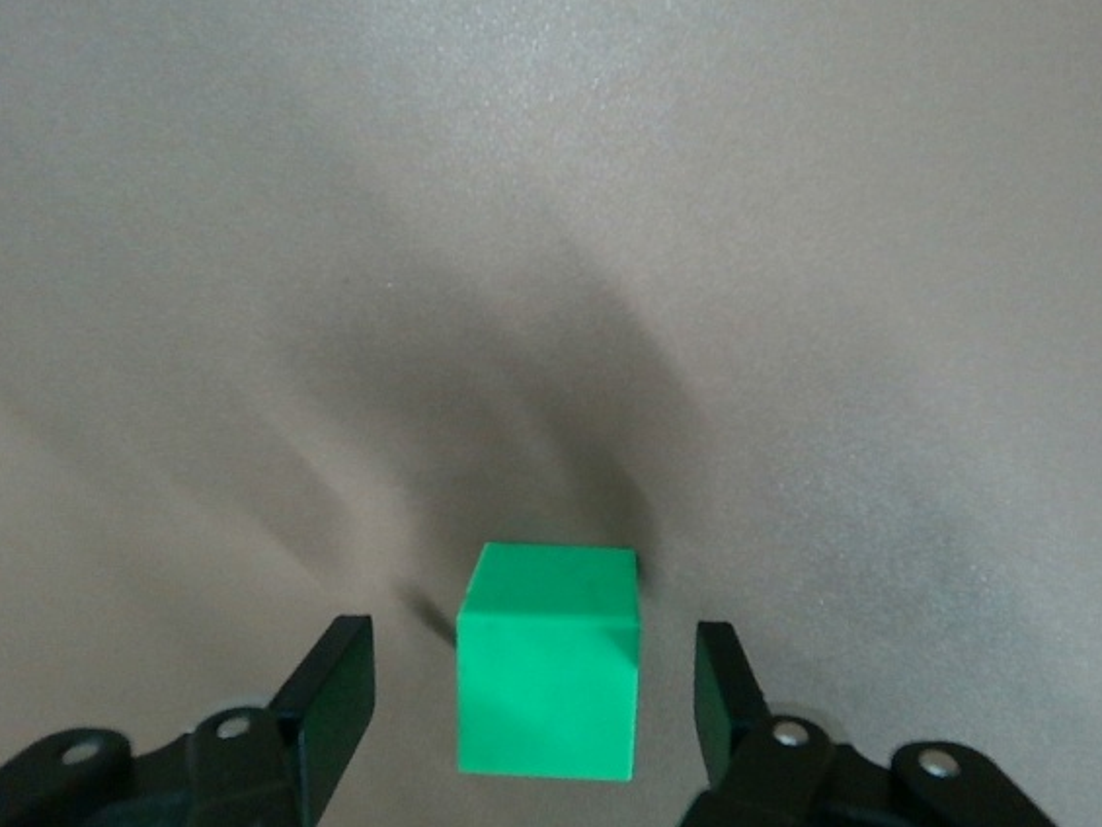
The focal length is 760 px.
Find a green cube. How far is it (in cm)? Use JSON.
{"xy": [547, 660], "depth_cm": 13.3}
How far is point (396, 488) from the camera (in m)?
0.163
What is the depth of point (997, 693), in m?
0.168
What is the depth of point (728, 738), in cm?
12.0
